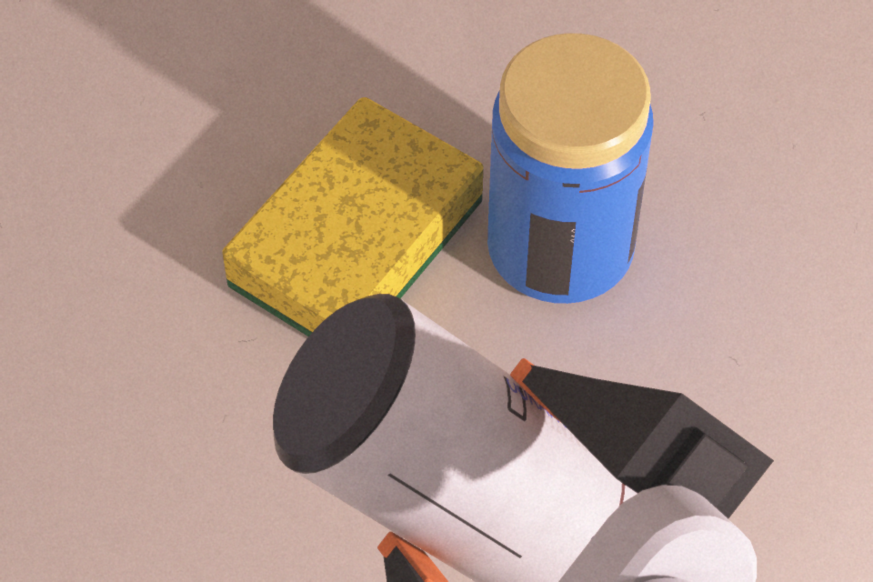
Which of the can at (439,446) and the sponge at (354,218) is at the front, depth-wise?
The can
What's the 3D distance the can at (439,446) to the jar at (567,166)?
Approximately 23.4 centimetres
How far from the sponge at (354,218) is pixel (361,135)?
Approximately 4.7 centimetres
